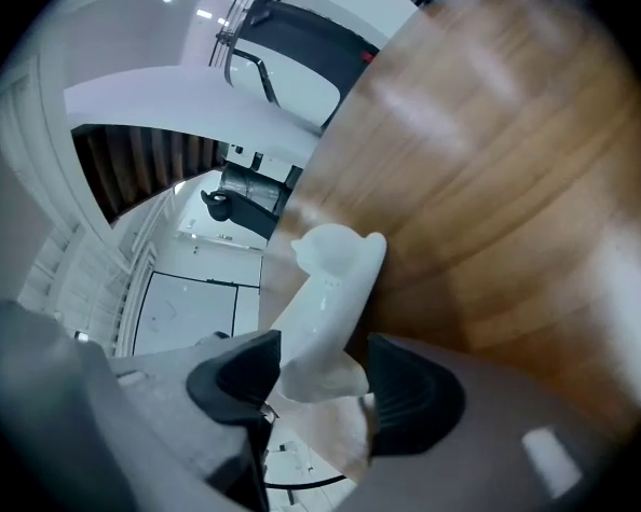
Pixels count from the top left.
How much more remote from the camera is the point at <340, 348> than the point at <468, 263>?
0.042 m
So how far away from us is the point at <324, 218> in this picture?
0.248 m
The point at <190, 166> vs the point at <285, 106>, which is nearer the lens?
The point at <285, 106>
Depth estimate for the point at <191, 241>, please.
2.686 m
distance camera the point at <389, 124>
0.148 m
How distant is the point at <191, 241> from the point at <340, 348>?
3.620 m
